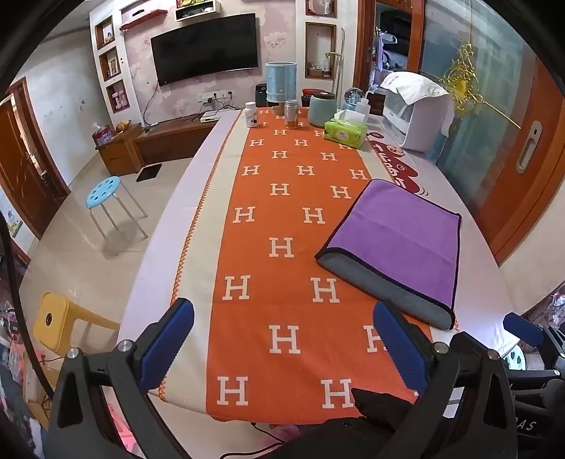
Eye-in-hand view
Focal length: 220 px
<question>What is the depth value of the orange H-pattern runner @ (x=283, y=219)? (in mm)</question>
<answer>459 millimeters</answer>
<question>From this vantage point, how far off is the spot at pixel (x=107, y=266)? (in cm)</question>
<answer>127.0 centimeters</answer>
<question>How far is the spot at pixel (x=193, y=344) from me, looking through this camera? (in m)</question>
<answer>0.296 meters</answer>
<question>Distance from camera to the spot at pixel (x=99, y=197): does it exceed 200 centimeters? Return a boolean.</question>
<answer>false</answer>
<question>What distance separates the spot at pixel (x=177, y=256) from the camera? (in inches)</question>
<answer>15.8 inches</answer>
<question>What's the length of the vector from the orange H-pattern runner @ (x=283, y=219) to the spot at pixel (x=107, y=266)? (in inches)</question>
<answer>62.4 inches</answer>
